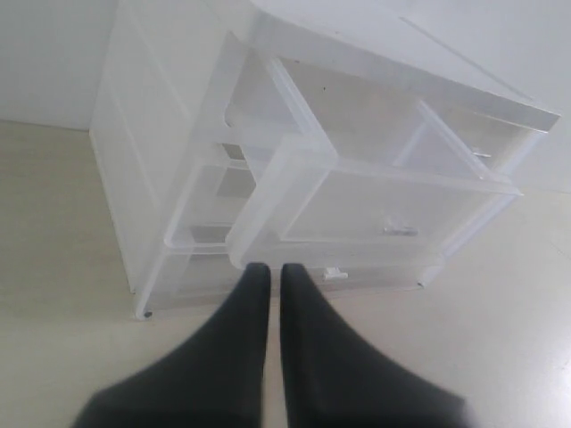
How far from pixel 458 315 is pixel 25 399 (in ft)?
1.435

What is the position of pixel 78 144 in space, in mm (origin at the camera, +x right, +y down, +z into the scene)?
(-228, -55, 489)

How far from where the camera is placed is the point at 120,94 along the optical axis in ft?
1.333

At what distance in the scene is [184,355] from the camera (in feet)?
0.230

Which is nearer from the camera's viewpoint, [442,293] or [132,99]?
[132,99]

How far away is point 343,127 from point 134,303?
0.210 m

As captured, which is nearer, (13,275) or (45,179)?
(13,275)

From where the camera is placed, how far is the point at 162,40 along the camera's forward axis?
1.051 feet

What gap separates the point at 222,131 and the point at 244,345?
0.704 ft

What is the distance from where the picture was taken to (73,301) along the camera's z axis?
0.328 metres

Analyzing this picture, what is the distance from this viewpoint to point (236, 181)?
0.972ft

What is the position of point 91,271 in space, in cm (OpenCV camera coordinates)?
(-15.5, 6.2, 35.7)

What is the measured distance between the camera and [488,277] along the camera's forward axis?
621mm

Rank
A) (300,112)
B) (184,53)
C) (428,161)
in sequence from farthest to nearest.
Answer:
(428,161) → (184,53) → (300,112)

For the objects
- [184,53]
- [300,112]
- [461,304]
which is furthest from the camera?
[461,304]

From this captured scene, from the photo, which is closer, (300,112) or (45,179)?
(300,112)

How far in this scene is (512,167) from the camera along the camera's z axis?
18.10 inches

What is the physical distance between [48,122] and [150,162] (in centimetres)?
22.6

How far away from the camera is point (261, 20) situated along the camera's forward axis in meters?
0.218

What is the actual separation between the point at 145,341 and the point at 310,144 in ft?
0.705

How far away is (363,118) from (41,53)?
325 millimetres

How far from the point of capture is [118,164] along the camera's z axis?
404mm

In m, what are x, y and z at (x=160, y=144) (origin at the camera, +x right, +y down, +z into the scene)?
(-0.089, -0.036, 0.317)
